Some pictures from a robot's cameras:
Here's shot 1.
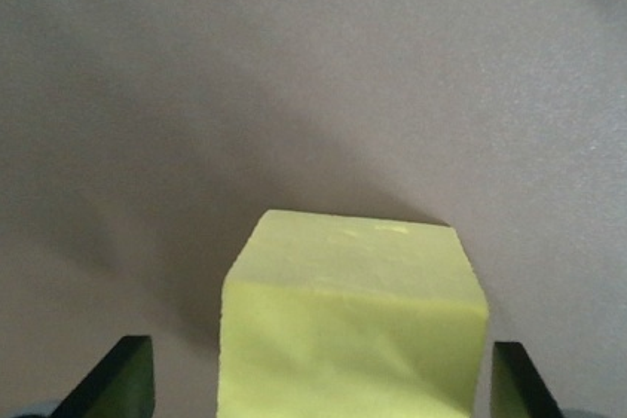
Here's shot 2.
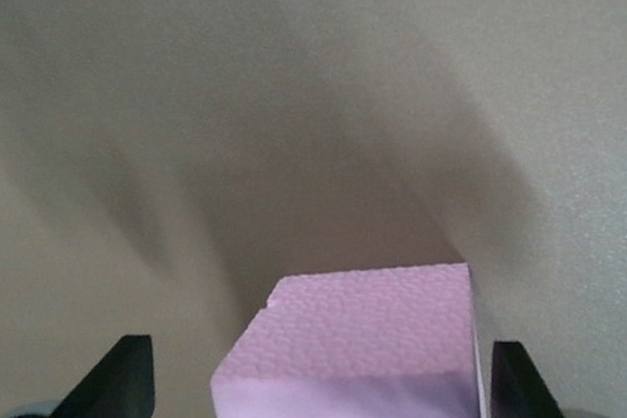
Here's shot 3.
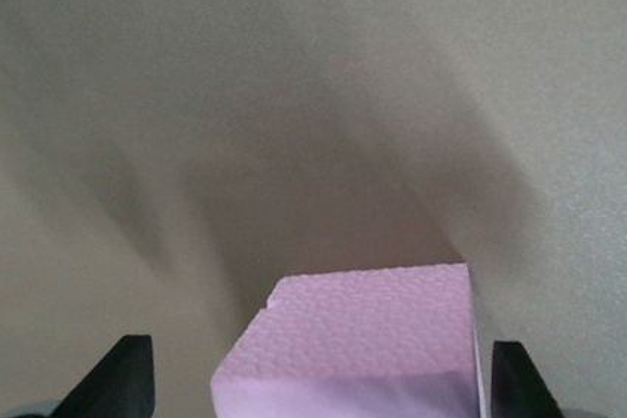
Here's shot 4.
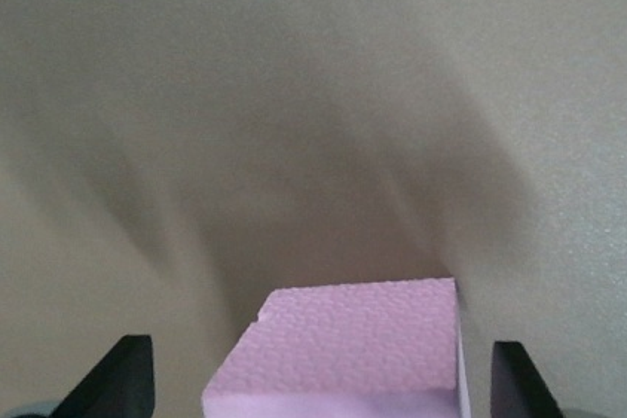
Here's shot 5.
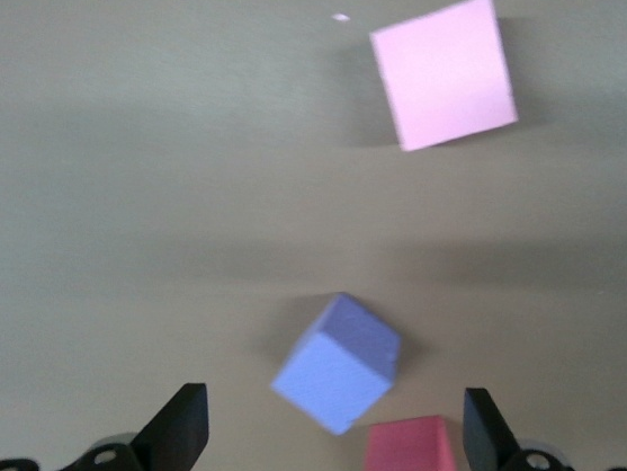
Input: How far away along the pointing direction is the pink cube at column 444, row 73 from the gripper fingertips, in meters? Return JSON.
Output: {"result_m": 0.068}
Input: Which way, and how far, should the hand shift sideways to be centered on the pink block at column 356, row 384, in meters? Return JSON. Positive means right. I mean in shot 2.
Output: {"right_m": 0.010}
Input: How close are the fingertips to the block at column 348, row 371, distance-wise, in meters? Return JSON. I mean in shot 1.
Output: {"result_m": 0.034}
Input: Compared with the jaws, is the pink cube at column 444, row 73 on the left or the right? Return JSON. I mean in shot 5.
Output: {"result": "right"}
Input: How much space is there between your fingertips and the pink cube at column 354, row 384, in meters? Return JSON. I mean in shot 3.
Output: {"result_m": 0.042}
